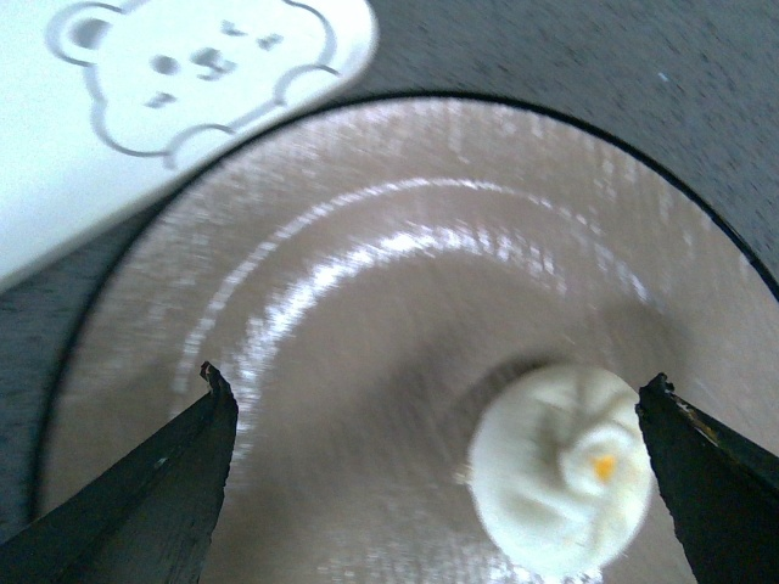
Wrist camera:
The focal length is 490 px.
* **fingertip-to-plate at (391, 256) distance:** 7.5 centimeters.
